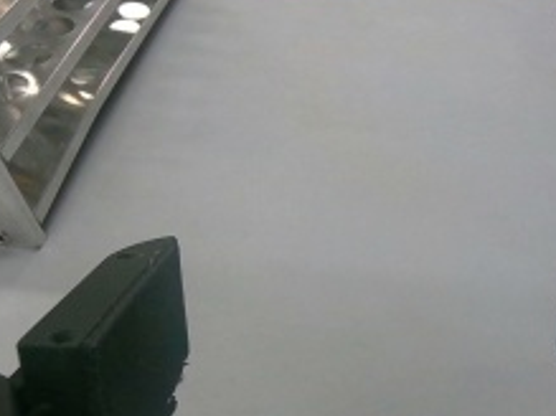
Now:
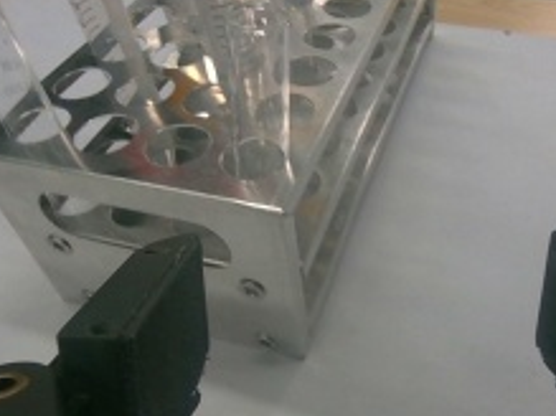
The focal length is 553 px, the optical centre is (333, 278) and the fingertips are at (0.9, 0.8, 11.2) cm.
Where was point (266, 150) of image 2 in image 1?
out of view
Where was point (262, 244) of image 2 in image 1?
out of view
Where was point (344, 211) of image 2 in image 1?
[72, 119]
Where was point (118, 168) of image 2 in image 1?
out of view
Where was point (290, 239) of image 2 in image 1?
out of view
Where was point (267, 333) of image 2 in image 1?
out of view
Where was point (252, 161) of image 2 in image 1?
out of view
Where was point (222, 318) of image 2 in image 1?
out of view
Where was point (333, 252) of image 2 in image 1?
[63, 154]
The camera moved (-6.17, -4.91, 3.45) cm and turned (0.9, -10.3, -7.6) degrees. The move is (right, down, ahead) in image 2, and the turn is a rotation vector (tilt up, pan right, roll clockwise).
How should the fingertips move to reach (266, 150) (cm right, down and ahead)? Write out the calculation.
Match in image 1: out of view, so can't triangulate
Depth ~ 15.5 cm
Right of the camera = (x - centre x) * depth / focal length = (266 - 333) * 15.5 / 553 = -1.9 cm
Down from the camera = (y - centre y) * depth / focal length = (150 - 278) * 15.5 / 553 = -3.6 cm
From the fingertips = (right, down, depth) - fingertips = (-1.9, -3.6, 15.5) - (0.9, 0.8, 11.2) = (-2.8, -4.4, 4.3) cm
Is that point where the fingertips would close? no
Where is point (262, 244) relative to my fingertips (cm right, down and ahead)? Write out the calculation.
Match in image 1: out of view, so can't triangulate
Depth ~ 15.1 cm
Right of the camera = (x - centre x) * depth / focal length = (262 - 333) * 15.1 / 553 = -1.9 cm
Down from the camera = (y - centre y) * depth / focal length = (244 - 278) * 15.1 / 553 = -0.9 cm
From the fingertips = (right, down, depth) - fingertips = (-1.9, -0.9, 15.1) - (0.9, 0.8, 11.2) = (-2.8, -1.7, 3.9) cm
Is that point where the fingertips would close? no
